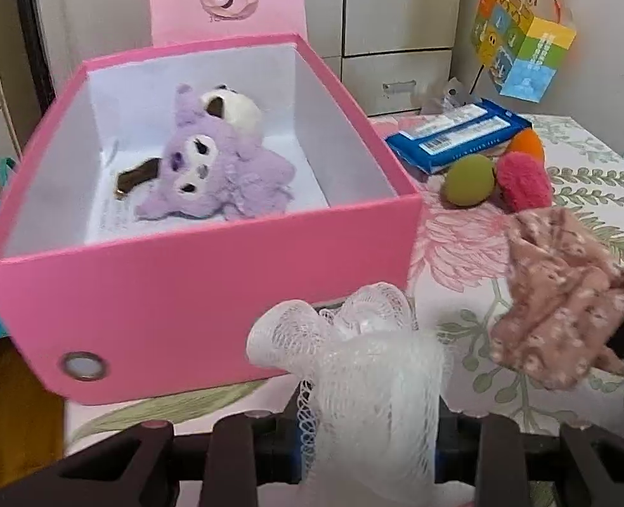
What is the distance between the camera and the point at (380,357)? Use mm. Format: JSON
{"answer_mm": 118}
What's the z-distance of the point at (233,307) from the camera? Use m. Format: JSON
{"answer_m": 0.214}
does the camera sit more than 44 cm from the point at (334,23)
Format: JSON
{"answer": true}
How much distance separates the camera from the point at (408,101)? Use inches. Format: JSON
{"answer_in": 51.1}
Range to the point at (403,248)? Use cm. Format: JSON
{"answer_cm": 21.6}
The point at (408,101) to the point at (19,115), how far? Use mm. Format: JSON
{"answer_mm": 1084}
